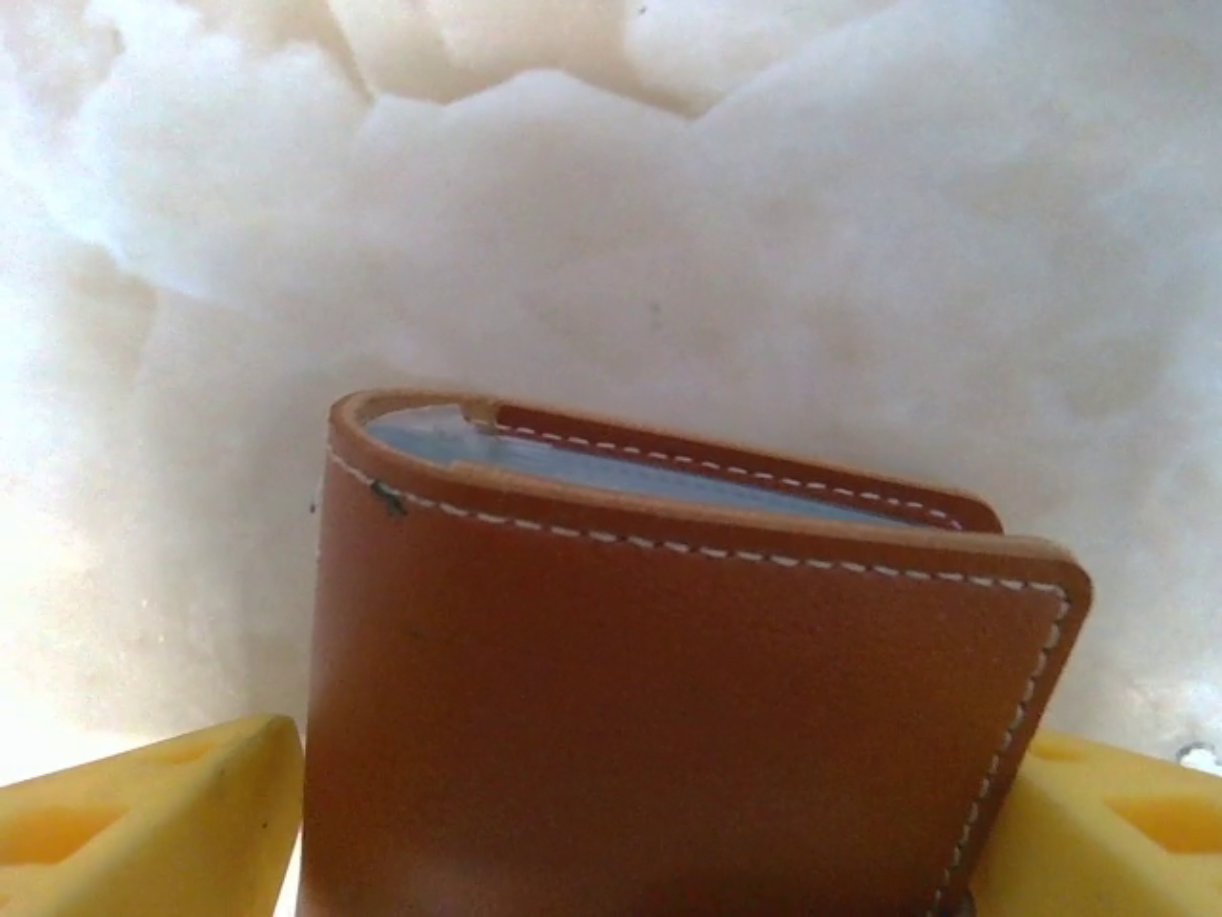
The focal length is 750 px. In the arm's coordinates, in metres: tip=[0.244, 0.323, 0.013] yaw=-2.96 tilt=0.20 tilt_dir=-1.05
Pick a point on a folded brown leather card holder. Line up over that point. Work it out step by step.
Folded brown leather card holder: at (669, 631)
Where the gripper would land: (616, 750)
Gap right in the picture ≈ 0.006 m
Gap up in the picture ≈ 0.028 m
Picture right, in the arm's axes = (cos(yaw), sin(yaw)) = (cos(-2.96), sin(-2.96)) = (-0.984, -0.181)
Picture up, in the arm's axes = (-sin(yaw), cos(yaw)) = (0.181, -0.984)
Move = gap right × picture right + gap up × picture up = 0.006 × (-0.984, -0.181) + 0.028 × (0.181, -0.984) = (-0.001, -0.029) m
New position = tip + move = (0.244, 0.323) + (-0.001, -0.029) = (0.243, 0.294) m
Length of the move = √((-0.001)² + (-0.029)²) = 0.029 m
Lined up before moving (within 0.02 m)? 0.029 ≥ 0.02, so no
